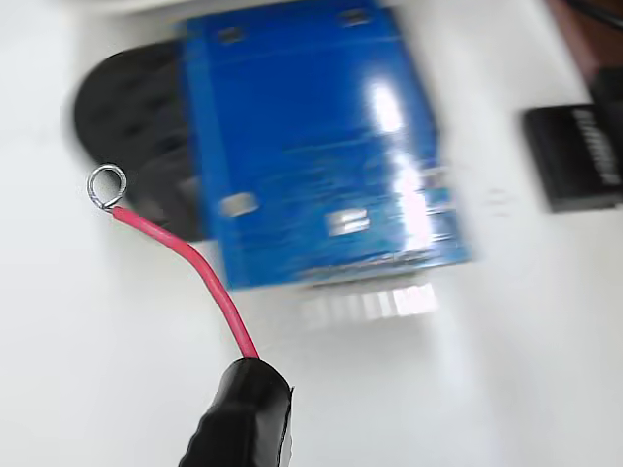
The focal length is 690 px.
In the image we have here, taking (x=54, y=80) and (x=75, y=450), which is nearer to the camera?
(x=75, y=450)

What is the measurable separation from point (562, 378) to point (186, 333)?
16.6 centimetres

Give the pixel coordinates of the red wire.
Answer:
(208, 274)

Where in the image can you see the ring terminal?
[106, 186]

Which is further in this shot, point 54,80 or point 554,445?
point 54,80

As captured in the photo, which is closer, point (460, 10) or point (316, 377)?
point (316, 377)

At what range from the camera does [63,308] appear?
29.9 cm

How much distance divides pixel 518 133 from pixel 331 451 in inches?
6.91

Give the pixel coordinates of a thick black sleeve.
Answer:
(239, 422)

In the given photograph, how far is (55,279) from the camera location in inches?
12.01

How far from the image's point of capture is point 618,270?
292mm

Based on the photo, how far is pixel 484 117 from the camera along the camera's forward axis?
32.6 centimetres

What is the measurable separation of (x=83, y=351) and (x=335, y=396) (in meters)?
0.115

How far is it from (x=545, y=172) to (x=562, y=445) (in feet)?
0.418

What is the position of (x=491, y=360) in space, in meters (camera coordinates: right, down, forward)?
(0.077, 0.055, 0.281)

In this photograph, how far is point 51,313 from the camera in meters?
0.298

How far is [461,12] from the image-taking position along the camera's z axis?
1.154ft

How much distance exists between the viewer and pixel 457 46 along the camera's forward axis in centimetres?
34.3

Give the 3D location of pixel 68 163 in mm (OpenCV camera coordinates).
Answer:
(-125, -36, 328)

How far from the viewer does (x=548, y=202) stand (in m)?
0.306
